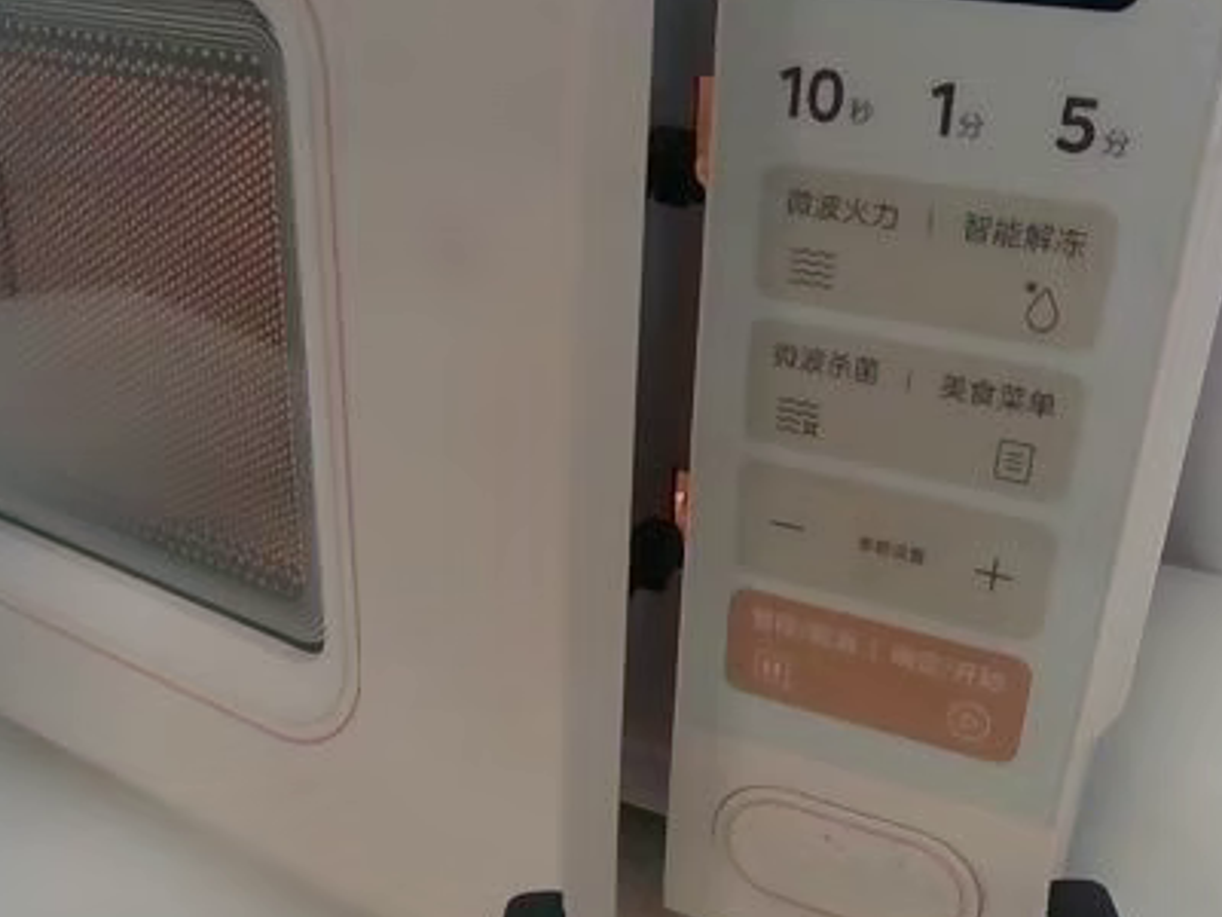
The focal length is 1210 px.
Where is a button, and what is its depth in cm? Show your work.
Position in the image: (829, 860)
Edges: (717, 821), (980, 911)
Apparent span = sqrt((980 - 717)^2 + (911 - 821)^2) = 278 px
Real span ≈ 5.8 cm
Depth = focal length * real span / apparent span = 1210 * 5.8 / 278 = 25.2 cm
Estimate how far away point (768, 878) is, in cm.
26.1
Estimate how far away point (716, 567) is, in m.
0.24
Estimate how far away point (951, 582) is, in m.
0.22
